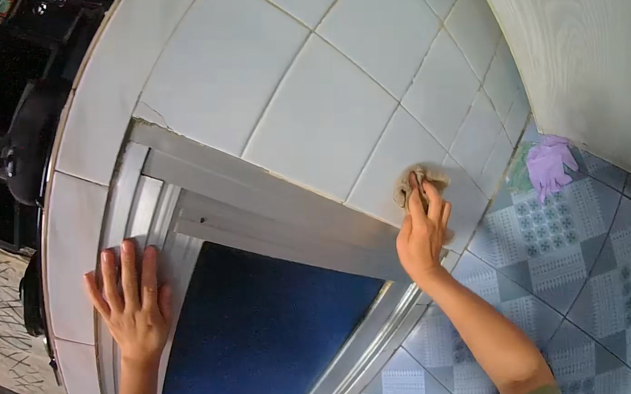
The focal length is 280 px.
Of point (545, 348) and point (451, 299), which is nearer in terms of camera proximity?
point (451, 299)

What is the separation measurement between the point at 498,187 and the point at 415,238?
0.371 meters

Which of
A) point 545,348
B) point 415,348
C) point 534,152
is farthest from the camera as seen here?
point 415,348

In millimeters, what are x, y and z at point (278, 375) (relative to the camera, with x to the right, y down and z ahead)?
(-97, 416, 565)

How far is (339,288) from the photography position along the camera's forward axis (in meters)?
0.539

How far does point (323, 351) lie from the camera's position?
561mm

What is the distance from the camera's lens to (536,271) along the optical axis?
46.1 centimetres

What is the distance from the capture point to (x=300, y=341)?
1.815ft

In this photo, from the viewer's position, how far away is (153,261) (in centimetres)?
27.0

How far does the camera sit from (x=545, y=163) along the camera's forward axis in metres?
0.485

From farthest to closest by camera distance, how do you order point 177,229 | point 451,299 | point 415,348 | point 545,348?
point 415,348 → point 545,348 → point 451,299 → point 177,229

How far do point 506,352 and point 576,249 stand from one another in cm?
37.4

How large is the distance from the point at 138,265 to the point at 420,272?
0.366 m

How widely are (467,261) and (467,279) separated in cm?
4.5

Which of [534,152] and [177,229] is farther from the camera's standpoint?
[534,152]

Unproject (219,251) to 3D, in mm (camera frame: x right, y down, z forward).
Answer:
(-186, 102, 514)

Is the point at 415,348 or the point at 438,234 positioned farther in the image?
the point at 415,348

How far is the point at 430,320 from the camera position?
0.625 meters

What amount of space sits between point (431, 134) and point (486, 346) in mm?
323

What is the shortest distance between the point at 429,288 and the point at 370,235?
129 mm

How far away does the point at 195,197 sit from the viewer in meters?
0.283

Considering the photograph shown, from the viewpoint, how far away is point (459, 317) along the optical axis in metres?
0.319

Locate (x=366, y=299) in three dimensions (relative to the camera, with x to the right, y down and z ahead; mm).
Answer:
(103, 210, 545)
